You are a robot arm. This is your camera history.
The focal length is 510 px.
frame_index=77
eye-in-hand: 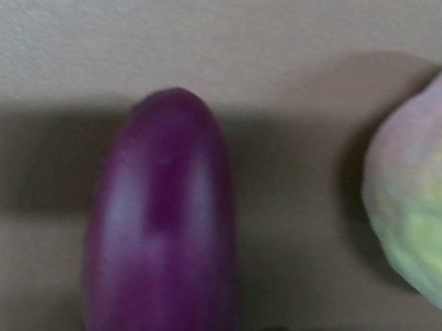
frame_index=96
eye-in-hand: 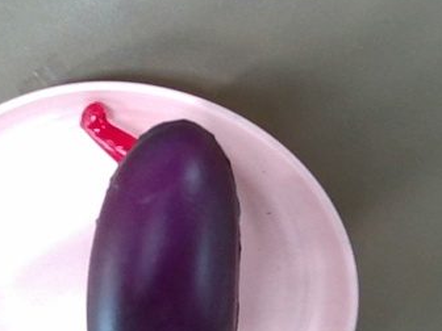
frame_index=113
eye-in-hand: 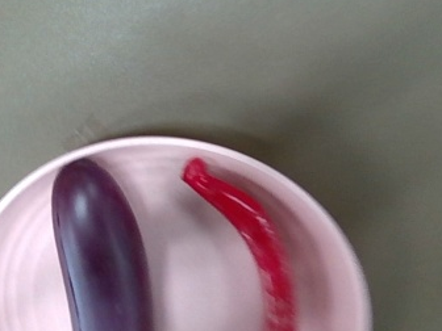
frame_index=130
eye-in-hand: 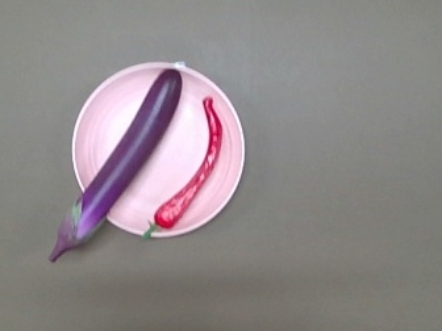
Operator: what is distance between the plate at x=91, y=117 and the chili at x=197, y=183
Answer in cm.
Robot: 14.4 centimetres
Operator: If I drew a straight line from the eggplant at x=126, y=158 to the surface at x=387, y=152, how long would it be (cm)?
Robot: 30.6 centimetres
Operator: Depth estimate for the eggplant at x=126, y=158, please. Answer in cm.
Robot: 56.0 centimetres
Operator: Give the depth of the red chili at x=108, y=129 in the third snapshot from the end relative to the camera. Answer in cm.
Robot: 20.1 centimetres
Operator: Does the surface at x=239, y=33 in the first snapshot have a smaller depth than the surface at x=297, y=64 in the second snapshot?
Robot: yes
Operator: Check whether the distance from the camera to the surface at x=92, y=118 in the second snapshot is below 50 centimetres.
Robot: yes
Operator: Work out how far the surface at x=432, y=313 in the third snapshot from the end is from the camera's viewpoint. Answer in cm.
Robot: 25.2 centimetres
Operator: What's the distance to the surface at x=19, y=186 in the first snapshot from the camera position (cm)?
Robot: 13.7 centimetres
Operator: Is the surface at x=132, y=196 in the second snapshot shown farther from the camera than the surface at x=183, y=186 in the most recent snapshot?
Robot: no
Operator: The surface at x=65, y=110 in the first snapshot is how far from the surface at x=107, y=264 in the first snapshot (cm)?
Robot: 4.6 centimetres
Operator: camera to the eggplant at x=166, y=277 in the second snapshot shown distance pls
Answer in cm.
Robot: 11.9 centimetres
